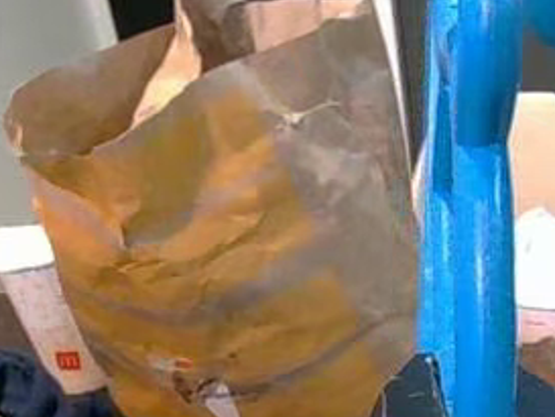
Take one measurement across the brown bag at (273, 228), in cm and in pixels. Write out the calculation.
Physical size ≈ 18.2 cm
Endpoints: (70, 302), (407, 181)
Size in pixels = √((407 - 70)² + (302 - 181)²) = 358 px
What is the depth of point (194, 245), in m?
0.35
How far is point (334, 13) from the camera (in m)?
0.45
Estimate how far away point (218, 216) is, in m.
0.36
